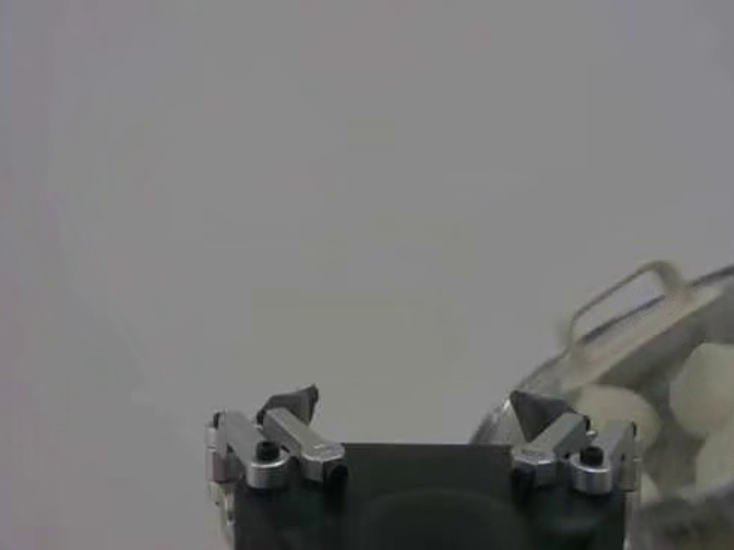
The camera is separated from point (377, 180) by 24.9 inches.
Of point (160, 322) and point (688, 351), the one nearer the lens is point (688, 351).
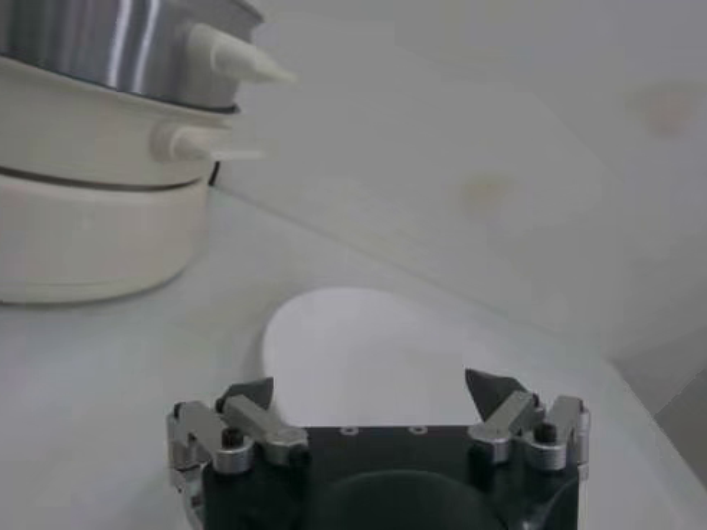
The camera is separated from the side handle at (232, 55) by 11.1 inches.
